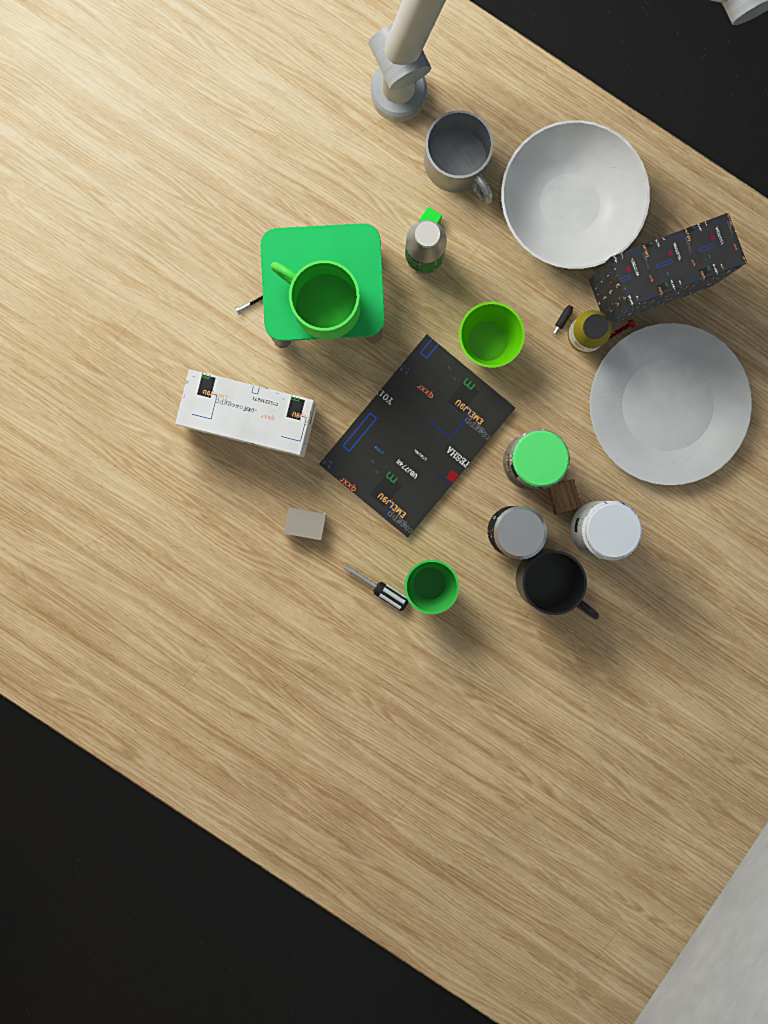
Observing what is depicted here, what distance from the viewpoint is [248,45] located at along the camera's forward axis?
196.8cm

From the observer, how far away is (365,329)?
1861mm

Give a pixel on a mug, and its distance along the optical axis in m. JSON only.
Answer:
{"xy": [322, 297], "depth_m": 1.857}

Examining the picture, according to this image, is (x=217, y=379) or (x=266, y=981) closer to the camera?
(x=217, y=379)

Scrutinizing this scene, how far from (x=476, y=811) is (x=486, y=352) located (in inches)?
23.74

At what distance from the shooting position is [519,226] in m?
1.94

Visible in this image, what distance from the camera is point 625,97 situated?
276.7 cm

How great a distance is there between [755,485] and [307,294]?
0.64 metres

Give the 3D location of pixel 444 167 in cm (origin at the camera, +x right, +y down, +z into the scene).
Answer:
(7.9, -45.1, 196.4)

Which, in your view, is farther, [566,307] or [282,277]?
[566,307]

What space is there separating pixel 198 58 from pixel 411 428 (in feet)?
1.84

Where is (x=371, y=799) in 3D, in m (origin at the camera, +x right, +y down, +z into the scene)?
(-0.016, 0.378, 1.972)

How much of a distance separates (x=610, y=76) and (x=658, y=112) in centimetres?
11.1

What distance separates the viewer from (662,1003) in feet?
6.31

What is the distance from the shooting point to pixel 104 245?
6.460 ft

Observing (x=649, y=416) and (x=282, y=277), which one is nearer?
(x=282, y=277)

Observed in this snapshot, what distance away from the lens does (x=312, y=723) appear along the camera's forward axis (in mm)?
1972

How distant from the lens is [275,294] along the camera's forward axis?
6.104 feet
